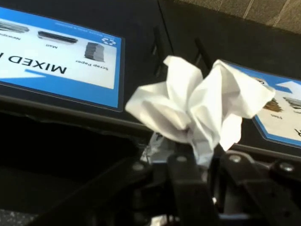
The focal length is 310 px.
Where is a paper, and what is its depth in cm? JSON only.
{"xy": [200, 105], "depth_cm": 13.7}
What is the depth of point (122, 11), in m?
0.678
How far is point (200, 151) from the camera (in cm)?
14.0
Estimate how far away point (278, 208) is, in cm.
9.0
